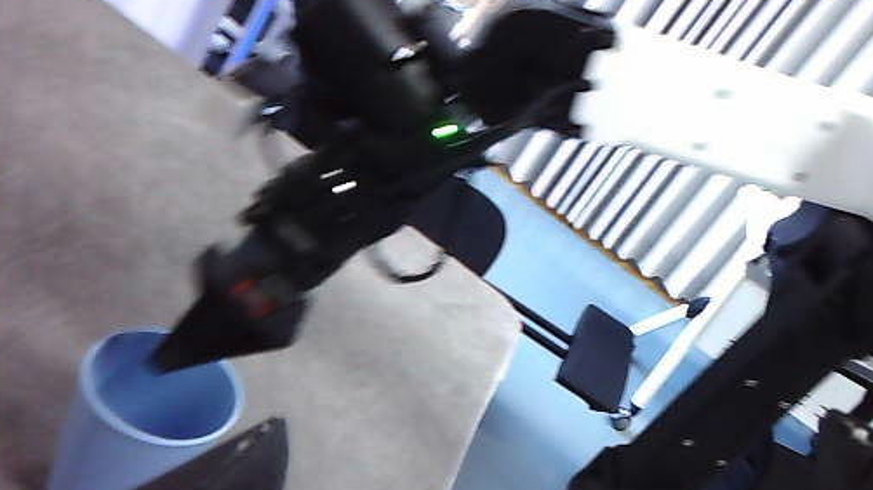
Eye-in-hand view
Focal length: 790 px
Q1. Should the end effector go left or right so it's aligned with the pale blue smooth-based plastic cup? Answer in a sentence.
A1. It's left for the pale blue smooth-based plastic cup.

